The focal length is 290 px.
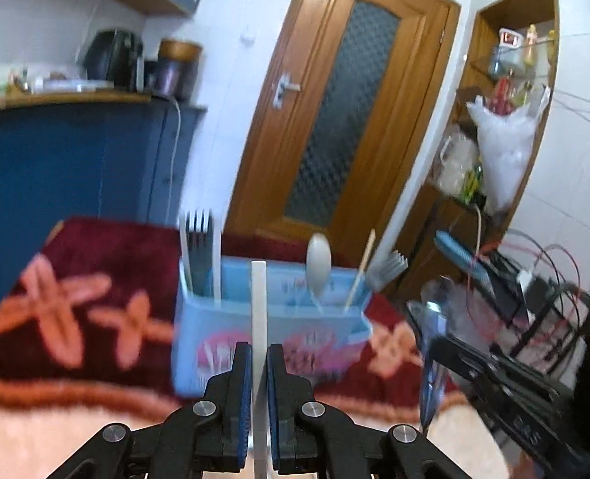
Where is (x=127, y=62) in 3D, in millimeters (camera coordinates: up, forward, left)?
(718, 850, 614)

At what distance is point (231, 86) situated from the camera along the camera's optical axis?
1362mm

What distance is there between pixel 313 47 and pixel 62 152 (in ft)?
3.859

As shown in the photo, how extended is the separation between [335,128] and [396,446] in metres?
1.472

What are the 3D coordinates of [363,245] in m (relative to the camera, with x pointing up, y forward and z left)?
(-0.027, 1.622, -0.384)

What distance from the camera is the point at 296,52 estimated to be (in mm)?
1209

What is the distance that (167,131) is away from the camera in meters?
1.122

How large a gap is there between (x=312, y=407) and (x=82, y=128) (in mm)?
846

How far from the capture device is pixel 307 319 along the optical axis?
0.714 ft

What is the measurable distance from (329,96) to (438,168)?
2.024 feet

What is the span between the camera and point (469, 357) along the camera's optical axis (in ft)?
0.529

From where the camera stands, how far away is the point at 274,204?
60.03 inches

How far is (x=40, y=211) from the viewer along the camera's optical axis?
0.525m

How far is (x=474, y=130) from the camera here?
1.066 m

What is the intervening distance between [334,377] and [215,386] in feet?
0.781

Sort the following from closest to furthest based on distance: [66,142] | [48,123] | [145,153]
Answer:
1. [48,123]
2. [66,142]
3. [145,153]

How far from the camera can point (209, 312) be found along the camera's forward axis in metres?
0.187

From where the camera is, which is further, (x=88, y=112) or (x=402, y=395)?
(x=88, y=112)

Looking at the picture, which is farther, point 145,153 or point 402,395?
point 145,153

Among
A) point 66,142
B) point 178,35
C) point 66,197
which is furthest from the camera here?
point 178,35

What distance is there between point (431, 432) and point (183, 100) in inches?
59.38

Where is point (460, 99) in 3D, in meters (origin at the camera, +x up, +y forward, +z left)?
(0.697, 1.141, -0.812)
